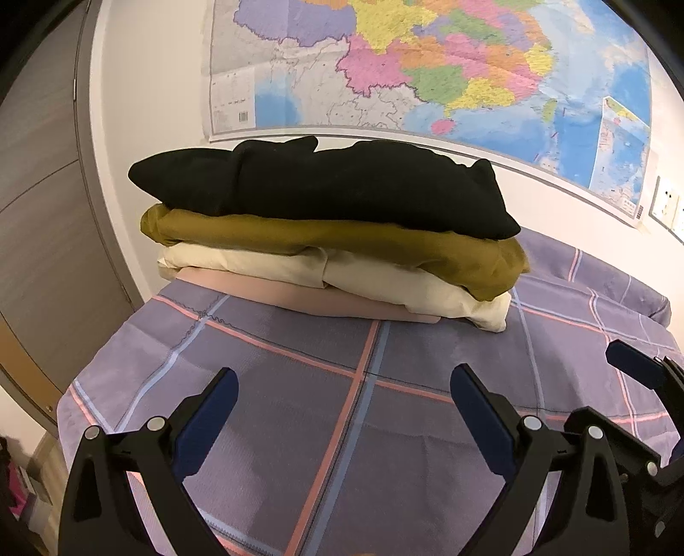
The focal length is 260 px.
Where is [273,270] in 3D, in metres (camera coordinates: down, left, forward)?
(-0.022, 0.064, 0.241)

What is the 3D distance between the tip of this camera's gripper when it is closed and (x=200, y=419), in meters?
0.076

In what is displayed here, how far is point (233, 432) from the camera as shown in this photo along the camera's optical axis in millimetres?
158

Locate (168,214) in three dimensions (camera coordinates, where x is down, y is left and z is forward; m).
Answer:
(-0.098, 0.214, 0.260)

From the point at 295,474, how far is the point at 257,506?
1.39 inches

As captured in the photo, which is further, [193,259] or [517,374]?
[193,259]

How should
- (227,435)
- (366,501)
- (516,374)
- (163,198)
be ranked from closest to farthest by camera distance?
1. (366,501)
2. (227,435)
3. (516,374)
4. (163,198)

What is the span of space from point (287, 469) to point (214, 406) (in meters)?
0.093

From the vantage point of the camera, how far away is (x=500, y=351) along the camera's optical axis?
219mm

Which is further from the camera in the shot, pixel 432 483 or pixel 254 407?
pixel 254 407

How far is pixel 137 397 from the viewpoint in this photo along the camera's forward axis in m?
0.162

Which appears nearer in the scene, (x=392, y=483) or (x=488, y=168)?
(x=392, y=483)

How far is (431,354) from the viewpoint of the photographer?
8.70 inches

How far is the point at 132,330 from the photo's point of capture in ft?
0.716

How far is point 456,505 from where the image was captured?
0.117 metres

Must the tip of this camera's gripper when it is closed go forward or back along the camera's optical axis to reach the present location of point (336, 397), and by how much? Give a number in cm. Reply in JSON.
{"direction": "forward", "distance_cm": 5.7}

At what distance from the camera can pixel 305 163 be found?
190 mm

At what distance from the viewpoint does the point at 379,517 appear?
11.7cm

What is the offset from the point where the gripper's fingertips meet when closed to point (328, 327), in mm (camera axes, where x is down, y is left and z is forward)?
(-3, 12, 113)

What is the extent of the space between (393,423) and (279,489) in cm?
9.3

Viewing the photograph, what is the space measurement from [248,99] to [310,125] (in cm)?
16.2

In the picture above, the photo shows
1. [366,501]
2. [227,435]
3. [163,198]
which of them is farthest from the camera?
[163,198]

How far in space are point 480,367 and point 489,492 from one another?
0.116 metres

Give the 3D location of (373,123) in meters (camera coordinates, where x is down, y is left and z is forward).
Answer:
(-0.282, -0.052, 0.364)

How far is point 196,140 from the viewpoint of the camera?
0.502 meters

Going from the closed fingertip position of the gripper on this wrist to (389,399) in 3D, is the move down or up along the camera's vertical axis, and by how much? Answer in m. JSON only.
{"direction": "down", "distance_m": 0.046}

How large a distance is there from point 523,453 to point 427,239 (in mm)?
166
